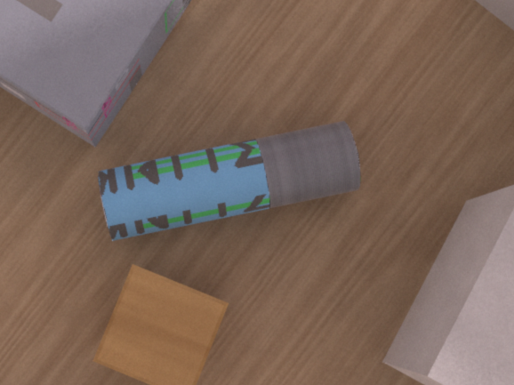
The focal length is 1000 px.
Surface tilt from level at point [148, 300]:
0°
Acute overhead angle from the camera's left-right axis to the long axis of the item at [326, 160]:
12°
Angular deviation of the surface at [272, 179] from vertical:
72°
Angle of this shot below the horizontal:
83°
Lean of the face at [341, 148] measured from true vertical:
82°
